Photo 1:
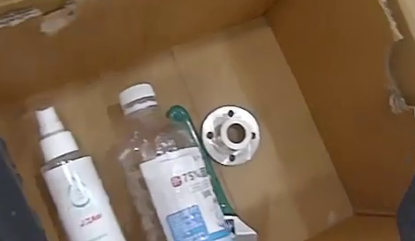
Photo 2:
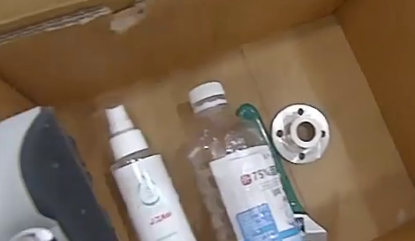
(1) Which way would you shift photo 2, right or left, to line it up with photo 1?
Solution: left
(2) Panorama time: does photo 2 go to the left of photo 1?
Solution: yes
